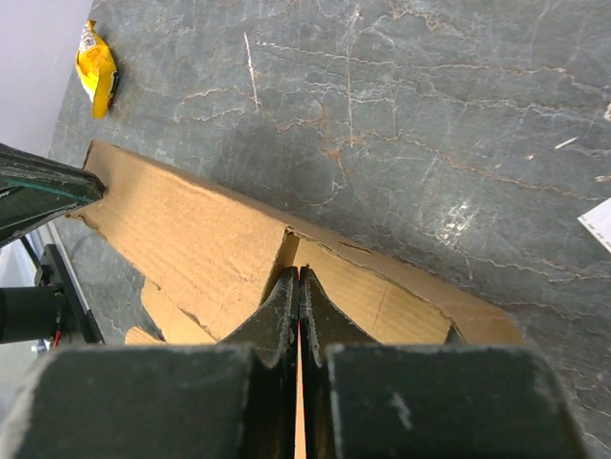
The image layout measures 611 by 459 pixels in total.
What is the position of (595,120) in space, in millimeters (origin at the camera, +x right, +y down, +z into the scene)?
(113, -42, 145)

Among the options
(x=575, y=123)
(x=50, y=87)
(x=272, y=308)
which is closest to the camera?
(x=272, y=308)

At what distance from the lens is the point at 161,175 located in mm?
173

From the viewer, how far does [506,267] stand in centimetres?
16.1

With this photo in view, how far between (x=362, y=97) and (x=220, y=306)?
0.144m

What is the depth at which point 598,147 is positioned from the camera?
0.144 m

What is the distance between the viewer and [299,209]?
0.778 feet

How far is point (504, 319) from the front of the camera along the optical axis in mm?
151

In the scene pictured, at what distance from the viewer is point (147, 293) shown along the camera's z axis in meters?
0.335

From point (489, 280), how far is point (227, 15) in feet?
0.913

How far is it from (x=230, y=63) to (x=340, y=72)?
112mm

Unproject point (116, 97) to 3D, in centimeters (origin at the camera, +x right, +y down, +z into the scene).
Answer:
(-21.3, -14.9, 42.1)

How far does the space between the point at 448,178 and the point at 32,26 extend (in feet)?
2.013

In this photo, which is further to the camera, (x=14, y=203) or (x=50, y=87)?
(x=50, y=87)

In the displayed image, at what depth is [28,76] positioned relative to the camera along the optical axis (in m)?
0.542

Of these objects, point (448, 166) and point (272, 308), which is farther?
point (448, 166)

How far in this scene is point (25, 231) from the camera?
0.202 m

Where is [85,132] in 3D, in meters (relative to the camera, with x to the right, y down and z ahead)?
(-0.278, -0.123, 0.470)

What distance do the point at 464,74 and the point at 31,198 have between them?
0.226m

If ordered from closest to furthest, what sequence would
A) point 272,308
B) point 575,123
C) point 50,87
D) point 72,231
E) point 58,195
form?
point 272,308, point 575,123, point 58,195, point 72,231, point 50,87

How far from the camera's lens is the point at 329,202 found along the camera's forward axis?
0.730ft

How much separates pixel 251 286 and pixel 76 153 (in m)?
0.466
